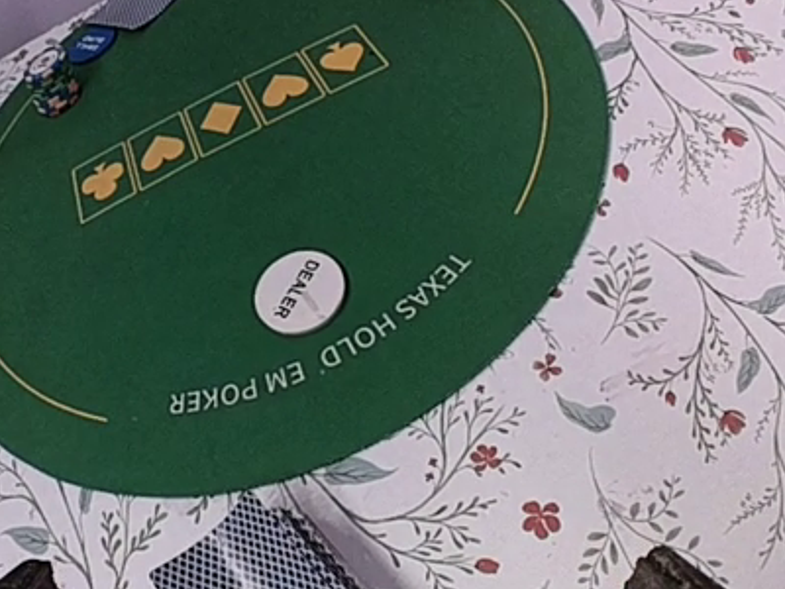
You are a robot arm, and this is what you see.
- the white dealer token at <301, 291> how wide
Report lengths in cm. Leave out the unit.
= 4.7
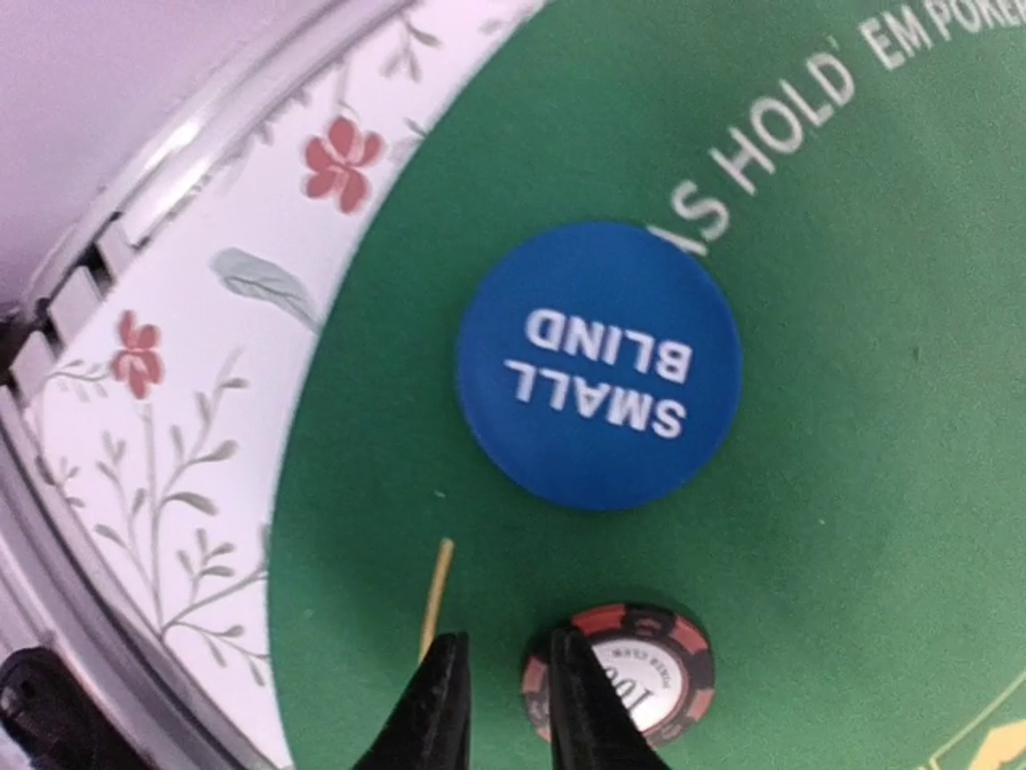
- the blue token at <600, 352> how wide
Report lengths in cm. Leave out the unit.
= 4.9
